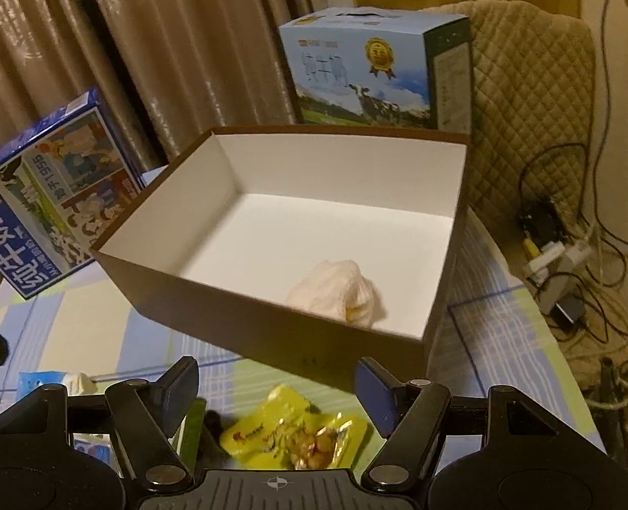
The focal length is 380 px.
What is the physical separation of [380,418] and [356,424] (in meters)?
0.20

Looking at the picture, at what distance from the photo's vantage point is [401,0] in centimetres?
55.3

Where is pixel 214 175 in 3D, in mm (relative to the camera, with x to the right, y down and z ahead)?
(-141, -114, 525)

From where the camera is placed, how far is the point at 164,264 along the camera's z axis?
464 millimetres

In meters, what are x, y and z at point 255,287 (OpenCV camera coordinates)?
(-0.067, 0.037, 0.437)

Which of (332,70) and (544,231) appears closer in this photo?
(332,70)

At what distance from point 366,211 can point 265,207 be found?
14.5 centimetres

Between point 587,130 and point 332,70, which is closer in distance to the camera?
point 332,70

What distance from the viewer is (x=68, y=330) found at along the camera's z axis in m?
0.45

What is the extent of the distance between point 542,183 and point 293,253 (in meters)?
0.64

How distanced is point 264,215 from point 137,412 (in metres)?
0.46

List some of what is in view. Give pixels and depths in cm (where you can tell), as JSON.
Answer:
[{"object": "quilted chair", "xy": [528, 99], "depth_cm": 63.1}, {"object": "small blue packet", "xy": [41, 380]}, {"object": "box", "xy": [257, 324], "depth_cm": 29.2}, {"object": "cloth", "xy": [336, 293], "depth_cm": 33.9}, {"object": "yellow snack packet", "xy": [298, 436], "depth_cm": 28.6}]

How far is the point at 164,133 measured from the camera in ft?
4.97

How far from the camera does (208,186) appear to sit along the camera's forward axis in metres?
0.52

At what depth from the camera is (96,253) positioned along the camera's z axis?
35.2 centimetres

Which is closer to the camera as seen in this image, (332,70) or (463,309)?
(463,309)

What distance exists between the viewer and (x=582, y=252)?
1.875 ft

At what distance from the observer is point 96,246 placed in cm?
36.4
